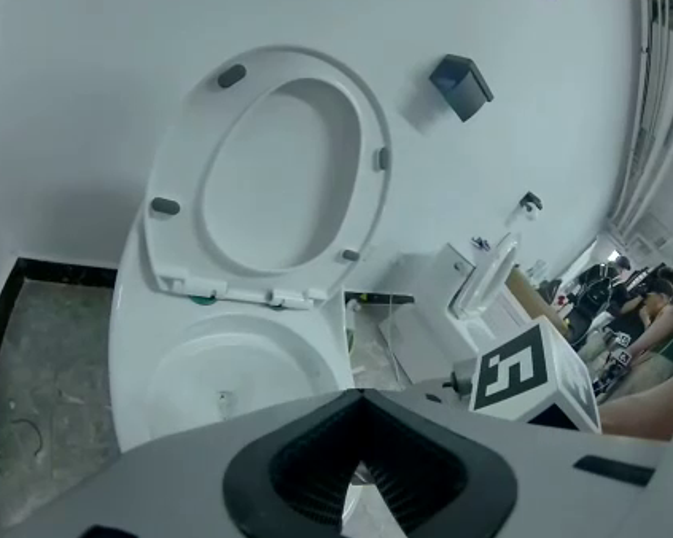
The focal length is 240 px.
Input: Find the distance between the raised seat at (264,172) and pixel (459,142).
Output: About 0.806 metres.
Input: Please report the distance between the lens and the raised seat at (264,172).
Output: About 0.355 metres.
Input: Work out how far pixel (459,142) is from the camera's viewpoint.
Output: About 0.797 metres.
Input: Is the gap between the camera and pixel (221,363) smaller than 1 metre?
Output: Yes.
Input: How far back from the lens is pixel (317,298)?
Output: About 0.483 metres.
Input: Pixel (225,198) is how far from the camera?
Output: About 0.338 metres.
